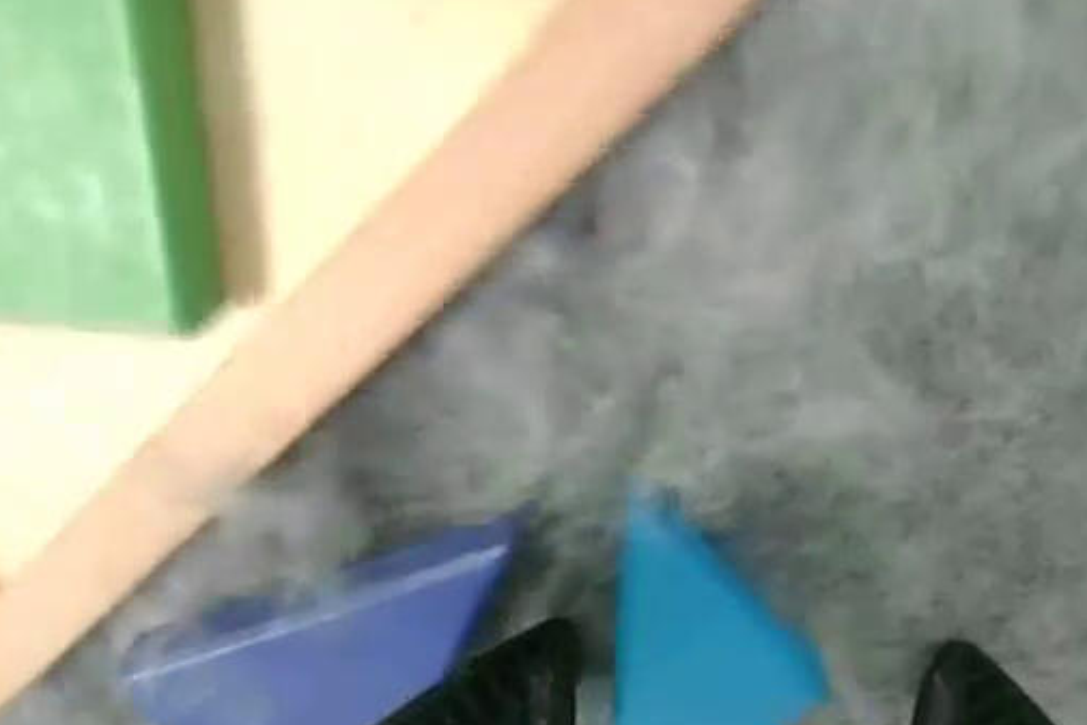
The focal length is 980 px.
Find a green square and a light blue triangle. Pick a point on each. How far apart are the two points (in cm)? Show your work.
Green square: at (46, 151), depth ≈ 8.5 cm
Light blue triangle: at (694, 657), depth ≈ 10.8 cm
Gap across the image ≈ 7.5 cm
Depth gap = 10.8 − 8.5 = 2.3 cm
Total distance = √(gap across the image² + depth gap²) = √(7.5² + 2.3²) = 7.8 cm
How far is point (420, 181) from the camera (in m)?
0.085
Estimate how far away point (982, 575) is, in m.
0.110
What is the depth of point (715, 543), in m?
0.110
